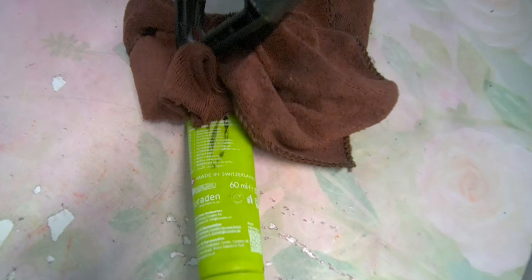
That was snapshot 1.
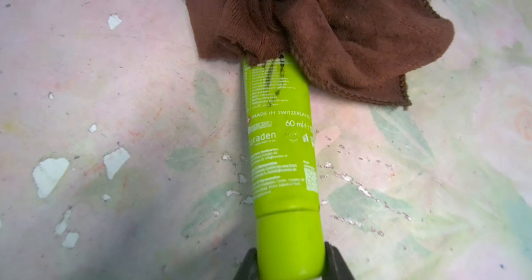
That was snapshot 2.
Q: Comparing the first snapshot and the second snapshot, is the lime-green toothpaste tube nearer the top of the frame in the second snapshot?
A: yes
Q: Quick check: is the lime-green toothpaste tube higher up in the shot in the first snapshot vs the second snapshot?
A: no
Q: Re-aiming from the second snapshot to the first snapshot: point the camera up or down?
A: up
